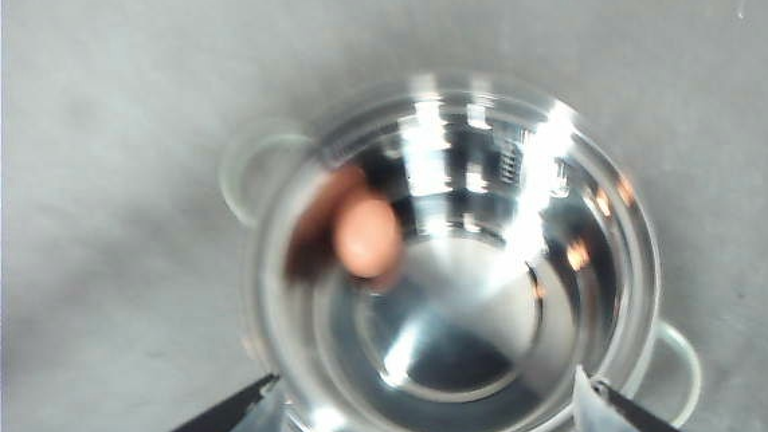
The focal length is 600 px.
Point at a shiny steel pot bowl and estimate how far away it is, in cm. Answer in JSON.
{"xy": [434, 377], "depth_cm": 42.5}
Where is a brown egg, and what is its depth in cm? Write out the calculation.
Location: (368, 240)
Edges: (367, 191), (367, 278)
Size in the image = 278 − 191 = 87 px
Real size ≈ 5.9 cm
Depth = focal length × real size ÷ size in the image = 600 × 5.9 ÷ 87 = 40.7 cm
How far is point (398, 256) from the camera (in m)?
0.411
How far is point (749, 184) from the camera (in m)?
0.488
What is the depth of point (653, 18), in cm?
54.0
